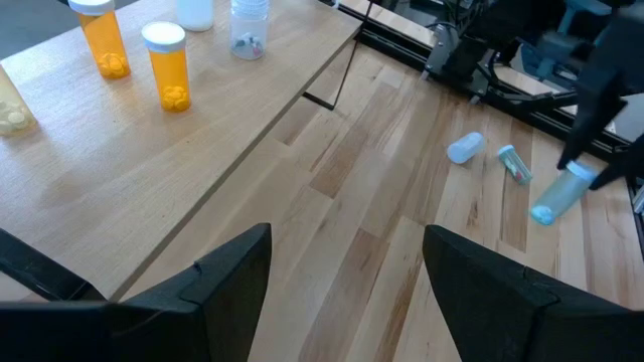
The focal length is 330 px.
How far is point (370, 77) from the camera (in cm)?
59.5
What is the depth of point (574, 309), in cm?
5.8
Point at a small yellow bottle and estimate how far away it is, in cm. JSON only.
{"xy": [164, 34], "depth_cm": 21.1}
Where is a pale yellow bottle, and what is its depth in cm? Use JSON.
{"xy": [16, 117], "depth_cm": 20.8}
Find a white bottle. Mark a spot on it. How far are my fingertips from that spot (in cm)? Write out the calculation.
Where the fingertips would meet: pixel (354, 240), depth ≈ 11.0 cm
White bottle: pixel (468, 146), depth ≈ 50.0 cm
Ahead = object depth − fingertip depth = 50.0 − 11.0 = 39.0 cm
Right of the fingertips ≈ 21.2 cm
Down from the fingertips ≈ -7.7 cm
Straight-line distance = √(ahead² + right² + down²) = √(39.0² + 21.2² + (-7.7)²) = 45.1 cm
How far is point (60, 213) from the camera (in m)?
0.190
